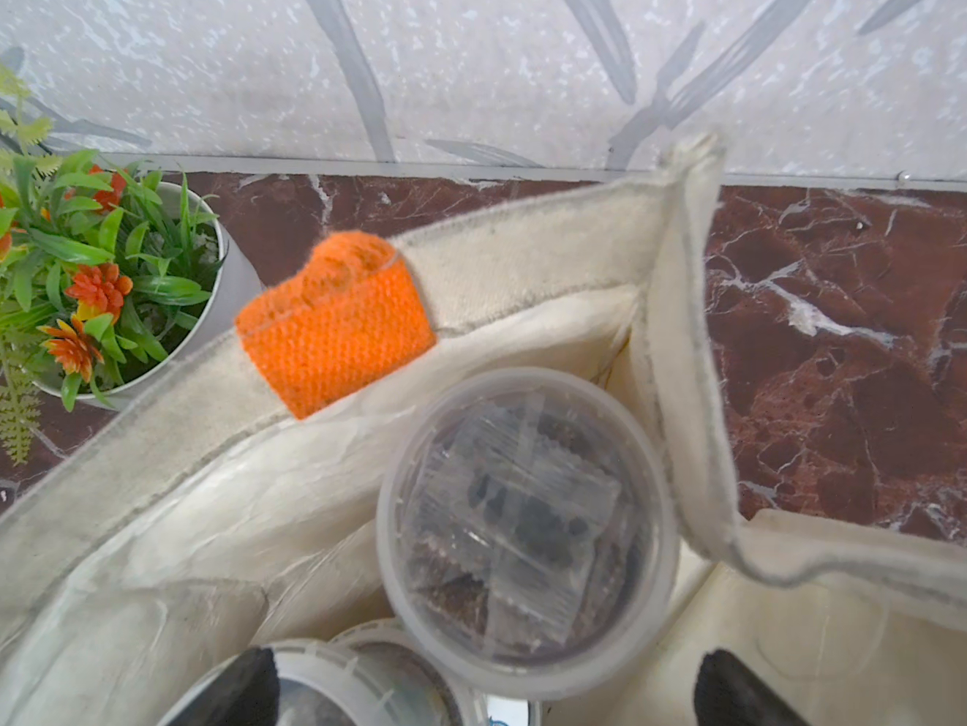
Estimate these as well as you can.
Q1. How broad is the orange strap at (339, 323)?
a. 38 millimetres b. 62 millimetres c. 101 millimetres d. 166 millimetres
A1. a

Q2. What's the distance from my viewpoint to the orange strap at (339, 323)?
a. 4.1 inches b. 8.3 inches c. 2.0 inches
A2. a

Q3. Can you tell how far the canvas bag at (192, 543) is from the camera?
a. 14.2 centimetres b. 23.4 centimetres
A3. a

